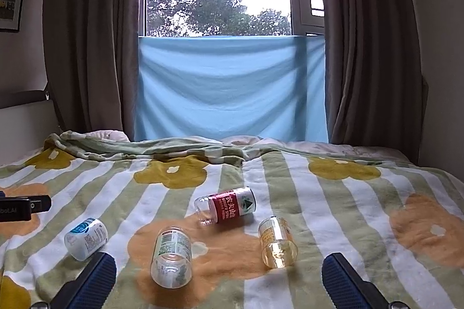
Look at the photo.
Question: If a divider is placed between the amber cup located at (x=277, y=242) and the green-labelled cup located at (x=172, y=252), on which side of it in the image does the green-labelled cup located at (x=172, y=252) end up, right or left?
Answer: left

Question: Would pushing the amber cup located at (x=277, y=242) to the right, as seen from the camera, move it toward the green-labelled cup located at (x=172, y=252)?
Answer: no

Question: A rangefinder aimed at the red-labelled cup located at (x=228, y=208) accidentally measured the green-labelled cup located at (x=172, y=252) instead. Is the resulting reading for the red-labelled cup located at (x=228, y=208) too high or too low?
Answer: too low

